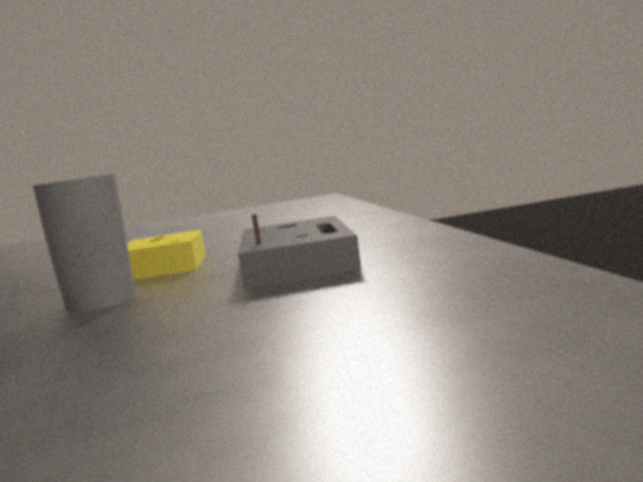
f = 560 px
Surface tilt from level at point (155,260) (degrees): 90
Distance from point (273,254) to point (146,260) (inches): 8.0
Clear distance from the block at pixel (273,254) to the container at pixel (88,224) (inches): 4.4
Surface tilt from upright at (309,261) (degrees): 0
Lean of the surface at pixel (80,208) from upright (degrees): 1
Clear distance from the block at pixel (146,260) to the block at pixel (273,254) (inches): 2.4
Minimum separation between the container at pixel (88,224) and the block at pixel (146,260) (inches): 2.3
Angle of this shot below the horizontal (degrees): 10
